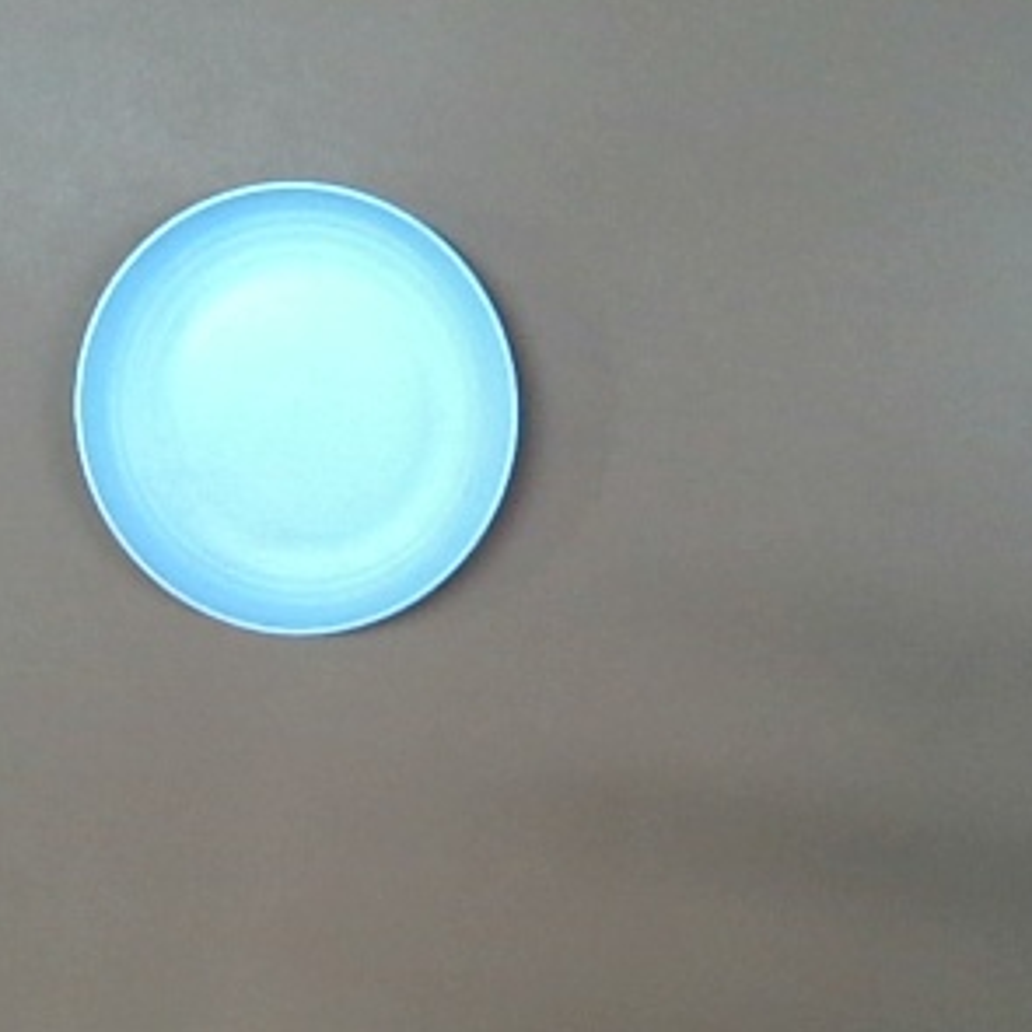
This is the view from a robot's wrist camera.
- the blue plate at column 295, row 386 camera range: 61.9 centimeters.
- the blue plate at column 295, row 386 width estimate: 19.8 centimeters.
